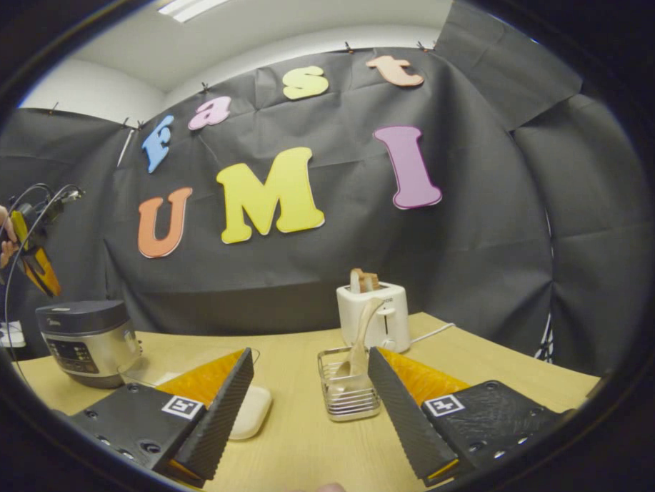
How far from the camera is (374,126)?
68.5cm

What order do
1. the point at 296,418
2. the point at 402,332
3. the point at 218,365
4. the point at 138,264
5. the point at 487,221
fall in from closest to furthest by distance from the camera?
the point at 218,365, the point at 296,418, the point at 402,332, the point at 487,221, the point at 138,264

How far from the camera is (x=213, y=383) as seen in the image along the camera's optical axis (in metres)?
0.087

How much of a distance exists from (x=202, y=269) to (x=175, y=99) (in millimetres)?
1978

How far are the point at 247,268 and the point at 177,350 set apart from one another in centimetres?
39.2

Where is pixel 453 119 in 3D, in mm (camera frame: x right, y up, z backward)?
(481, 530, -624)

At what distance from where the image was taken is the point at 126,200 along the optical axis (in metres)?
0.790

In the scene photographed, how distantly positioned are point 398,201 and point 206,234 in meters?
0.660

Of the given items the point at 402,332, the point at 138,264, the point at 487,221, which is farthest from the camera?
the point at 138,264

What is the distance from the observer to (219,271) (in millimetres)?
708

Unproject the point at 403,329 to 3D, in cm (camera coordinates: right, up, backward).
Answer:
(16.0, -19.2, -42.2)

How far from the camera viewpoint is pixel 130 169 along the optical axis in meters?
0.825

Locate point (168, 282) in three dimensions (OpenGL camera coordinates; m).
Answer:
(-0.608, -0.157, -0.714)

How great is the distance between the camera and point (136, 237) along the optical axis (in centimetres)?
75.6

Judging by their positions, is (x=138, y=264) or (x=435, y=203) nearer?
(x=435, y=203)

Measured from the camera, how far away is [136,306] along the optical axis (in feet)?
2.405

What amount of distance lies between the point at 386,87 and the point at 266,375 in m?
1.146

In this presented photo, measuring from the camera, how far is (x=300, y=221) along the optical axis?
0.693 m

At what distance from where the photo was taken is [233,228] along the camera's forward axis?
0.724 m

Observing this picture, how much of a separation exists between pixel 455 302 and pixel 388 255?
0.295 metres

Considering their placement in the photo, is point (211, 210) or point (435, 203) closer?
point (435, 203)

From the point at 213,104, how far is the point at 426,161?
1023mm

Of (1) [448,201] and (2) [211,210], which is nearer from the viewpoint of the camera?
(1) [448,201]
